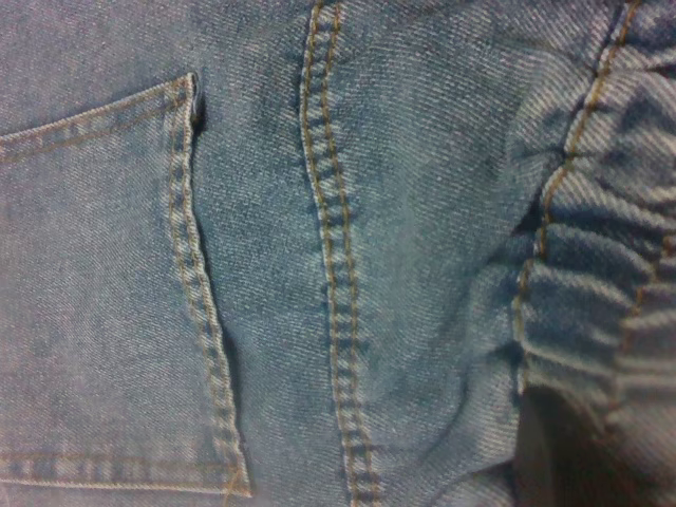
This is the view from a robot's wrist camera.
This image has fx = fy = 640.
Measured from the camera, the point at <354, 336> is 16cm away.
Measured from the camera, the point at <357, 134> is 15cm away.
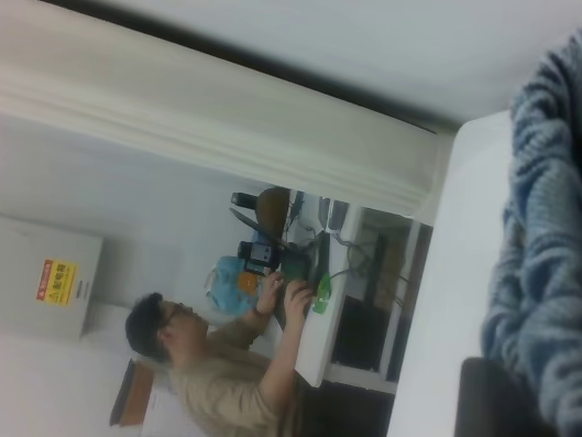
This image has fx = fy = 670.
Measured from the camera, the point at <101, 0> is 88cm away.
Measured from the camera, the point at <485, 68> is 80cm away.
